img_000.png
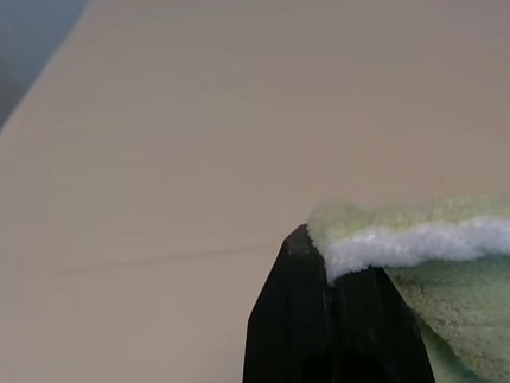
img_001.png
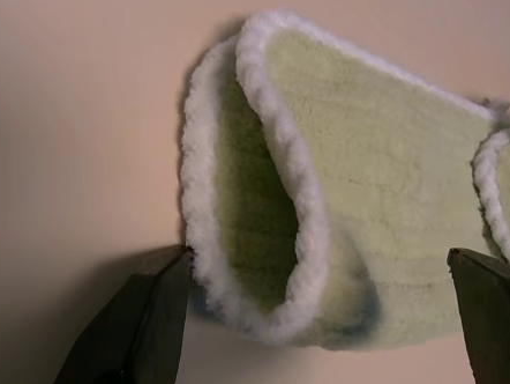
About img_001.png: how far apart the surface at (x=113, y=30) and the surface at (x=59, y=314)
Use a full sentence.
The surface at (x=59, y=314) lies at a distance from the surface at (x=113, y=30) of about 0.076m.
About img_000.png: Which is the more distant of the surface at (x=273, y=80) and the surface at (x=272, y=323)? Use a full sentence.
Of the surface at (x=273, y=80) and the surface at (x=272, y=323), the one sitting further away is the surface at (x=273, y=80).
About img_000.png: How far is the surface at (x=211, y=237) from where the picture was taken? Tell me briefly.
From the lens, the surface at (x=211, y=237) is about 0.314m away.
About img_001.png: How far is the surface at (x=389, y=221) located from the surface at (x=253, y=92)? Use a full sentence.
The distance separating the surface at (x=389, y=221) and the surface at (x=253, y=92) is roughly 0.079m.
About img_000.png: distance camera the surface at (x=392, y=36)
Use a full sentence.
Along the camera's viewing axis, the surface at (x=392, y=36) is 0.488m out.
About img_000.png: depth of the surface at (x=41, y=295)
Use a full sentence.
The camera sees the surface at (x=41, y=295) at a depth of 0.300m.
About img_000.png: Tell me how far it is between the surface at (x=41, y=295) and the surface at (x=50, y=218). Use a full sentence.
Measured in 3D, the distance from the surface at (x=41, y=295) to the surface at (x=50, y=218) is 0.074m.
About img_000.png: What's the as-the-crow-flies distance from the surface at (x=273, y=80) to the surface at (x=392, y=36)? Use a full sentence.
The vector from the surface at (x=273, y=80) to the surface at (x=392, y=36) has a length of 0.144m.
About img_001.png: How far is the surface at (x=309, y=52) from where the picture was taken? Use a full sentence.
The distance between the lens and the surface at (x=309, y=52) is 0.163m.
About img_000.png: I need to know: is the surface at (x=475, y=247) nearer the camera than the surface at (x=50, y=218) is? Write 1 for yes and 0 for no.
1
